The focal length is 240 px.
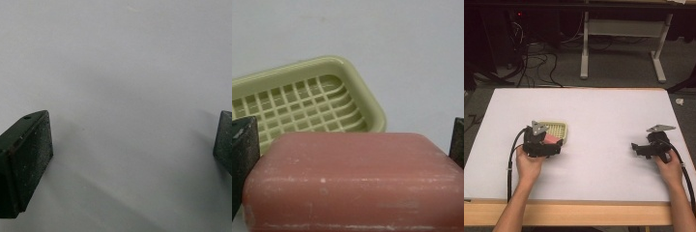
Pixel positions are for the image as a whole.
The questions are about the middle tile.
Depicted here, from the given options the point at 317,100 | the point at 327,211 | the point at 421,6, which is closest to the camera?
the point at 327,211

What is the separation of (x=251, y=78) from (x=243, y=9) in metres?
0.152

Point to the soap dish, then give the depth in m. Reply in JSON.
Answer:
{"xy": [289, 102], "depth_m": 0.185}

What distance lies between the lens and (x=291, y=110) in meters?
0.177

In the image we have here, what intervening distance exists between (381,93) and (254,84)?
0.106m

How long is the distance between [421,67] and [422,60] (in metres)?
0.010

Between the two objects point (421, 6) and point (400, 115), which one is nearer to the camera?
point (400, 115)

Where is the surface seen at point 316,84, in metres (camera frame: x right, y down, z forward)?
(-0.026, -0.026, 0.194)

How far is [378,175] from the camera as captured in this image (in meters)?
0.072

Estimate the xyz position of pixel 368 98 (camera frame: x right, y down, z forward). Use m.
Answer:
(0.014, -0.012, 0.168)

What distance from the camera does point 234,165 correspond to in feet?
0.238

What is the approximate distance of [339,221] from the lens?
68 mm

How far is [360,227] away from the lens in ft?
0.226

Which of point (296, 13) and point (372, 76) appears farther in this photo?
point (296, 13)

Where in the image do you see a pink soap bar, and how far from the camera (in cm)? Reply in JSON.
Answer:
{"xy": [361, 187], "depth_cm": 6.9}

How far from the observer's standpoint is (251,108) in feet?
0.578

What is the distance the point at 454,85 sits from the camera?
227mm

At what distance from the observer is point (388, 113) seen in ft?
0.665

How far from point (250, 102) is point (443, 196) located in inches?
5.92
